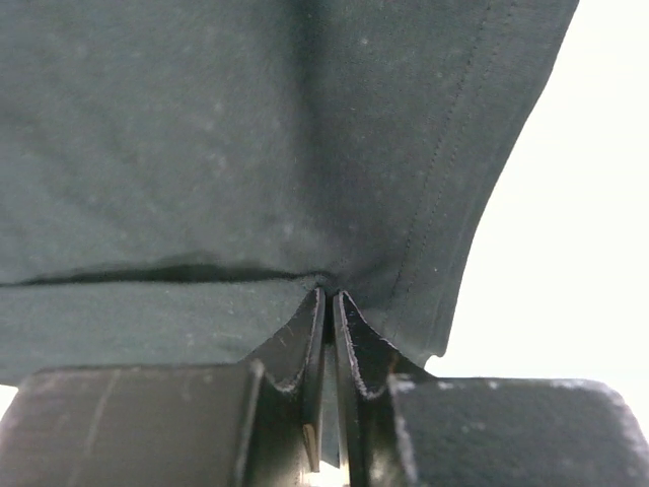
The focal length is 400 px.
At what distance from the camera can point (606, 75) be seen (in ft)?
0.378

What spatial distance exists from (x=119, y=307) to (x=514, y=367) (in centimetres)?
19.1

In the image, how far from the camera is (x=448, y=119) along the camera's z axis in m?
0.125

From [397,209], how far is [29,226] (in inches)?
5.93

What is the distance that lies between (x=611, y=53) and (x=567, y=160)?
3.3 centimetres

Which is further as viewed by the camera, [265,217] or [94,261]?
[94,261]

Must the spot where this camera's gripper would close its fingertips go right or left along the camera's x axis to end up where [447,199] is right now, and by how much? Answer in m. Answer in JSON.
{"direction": "right", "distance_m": 0.042}

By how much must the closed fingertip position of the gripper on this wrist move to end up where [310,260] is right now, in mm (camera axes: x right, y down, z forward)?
(-7, -14, 9)

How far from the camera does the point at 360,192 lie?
14.2 cm

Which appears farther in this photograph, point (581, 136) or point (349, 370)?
point (581, 136)

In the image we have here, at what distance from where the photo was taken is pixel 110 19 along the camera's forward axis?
120 millimetres

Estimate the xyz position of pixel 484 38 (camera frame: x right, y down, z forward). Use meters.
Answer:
(0.043, -0.060, 0.112)

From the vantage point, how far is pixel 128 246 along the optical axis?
16.5 cm

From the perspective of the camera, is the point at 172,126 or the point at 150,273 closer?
the point at 172,126

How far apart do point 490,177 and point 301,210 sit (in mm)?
67

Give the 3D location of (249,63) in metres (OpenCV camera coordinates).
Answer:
(-0.025, -0.056, 0.120)

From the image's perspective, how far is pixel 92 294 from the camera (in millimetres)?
182

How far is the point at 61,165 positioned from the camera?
14.9 centimetres

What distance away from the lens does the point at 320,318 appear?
11.5cm

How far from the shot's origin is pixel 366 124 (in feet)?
0.424

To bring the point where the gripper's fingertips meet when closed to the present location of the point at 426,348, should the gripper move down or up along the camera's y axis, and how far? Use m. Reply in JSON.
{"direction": "down", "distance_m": 0.027}

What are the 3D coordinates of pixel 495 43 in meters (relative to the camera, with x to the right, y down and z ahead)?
(0.046, -0.059, 0.113)

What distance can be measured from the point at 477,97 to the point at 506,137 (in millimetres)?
18

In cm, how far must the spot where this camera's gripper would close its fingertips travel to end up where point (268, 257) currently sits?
3.1

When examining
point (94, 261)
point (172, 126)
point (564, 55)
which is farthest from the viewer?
point (94, 261)

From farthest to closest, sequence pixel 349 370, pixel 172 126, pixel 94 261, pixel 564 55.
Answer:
1. pixel 94 261
2. pixel 172 126
3. pixel 564 55
4. pixel 349 370

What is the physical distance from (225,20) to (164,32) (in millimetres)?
21
